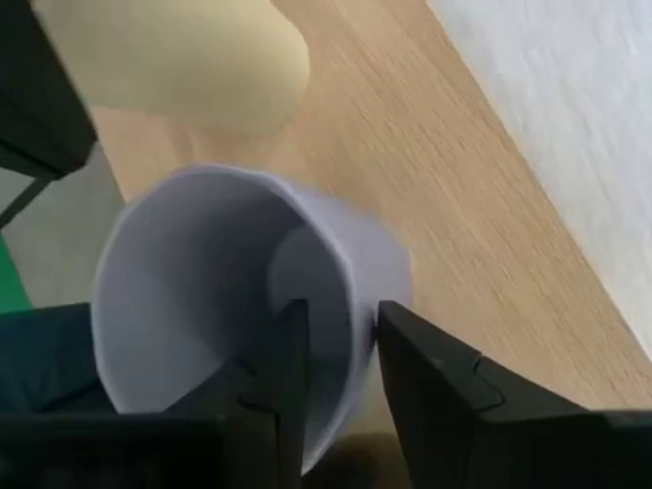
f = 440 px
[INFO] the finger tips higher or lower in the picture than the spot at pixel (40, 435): higher
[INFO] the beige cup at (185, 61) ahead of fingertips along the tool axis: 5.4 cm
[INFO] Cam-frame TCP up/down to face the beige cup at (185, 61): up
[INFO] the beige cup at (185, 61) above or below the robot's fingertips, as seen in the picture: above
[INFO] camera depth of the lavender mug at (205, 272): 16.2 cm
